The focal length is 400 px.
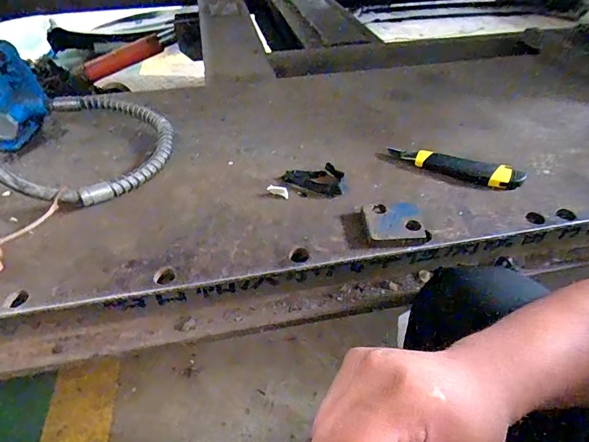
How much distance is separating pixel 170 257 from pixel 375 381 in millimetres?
308

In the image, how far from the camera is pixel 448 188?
1.760ft

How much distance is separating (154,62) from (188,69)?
344mm

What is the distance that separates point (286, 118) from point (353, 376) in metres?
0.728

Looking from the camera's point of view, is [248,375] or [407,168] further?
[248,375]

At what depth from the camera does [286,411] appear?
82.3cm

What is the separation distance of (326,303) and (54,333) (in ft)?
1.115

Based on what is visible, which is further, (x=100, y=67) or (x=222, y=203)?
(x=100, y=67)

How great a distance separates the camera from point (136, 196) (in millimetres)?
532

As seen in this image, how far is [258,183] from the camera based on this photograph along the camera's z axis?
1.785 feet

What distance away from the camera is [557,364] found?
266 mm

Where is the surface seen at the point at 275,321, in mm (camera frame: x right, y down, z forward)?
(-24, 126, 504)

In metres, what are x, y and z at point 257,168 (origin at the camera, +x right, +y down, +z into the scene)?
(-0.054, -0.077, 0.580)

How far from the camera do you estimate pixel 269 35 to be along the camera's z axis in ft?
4.465

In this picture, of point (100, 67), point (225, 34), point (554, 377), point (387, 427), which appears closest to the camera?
point (387, 427)

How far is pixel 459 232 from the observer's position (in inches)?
18.75

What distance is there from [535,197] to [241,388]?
0.663 metres

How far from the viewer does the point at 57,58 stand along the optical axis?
231.9 cm

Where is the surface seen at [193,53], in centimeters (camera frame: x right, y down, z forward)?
(-32.9, -54.7, 130.5)

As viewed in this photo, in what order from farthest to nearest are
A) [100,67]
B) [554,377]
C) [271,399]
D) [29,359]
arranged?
[100,67] → [271,399] → [29,359] → [554,377]

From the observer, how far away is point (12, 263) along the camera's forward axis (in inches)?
17.48

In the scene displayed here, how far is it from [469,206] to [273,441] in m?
0.580

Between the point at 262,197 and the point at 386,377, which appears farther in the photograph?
the point at 262,197
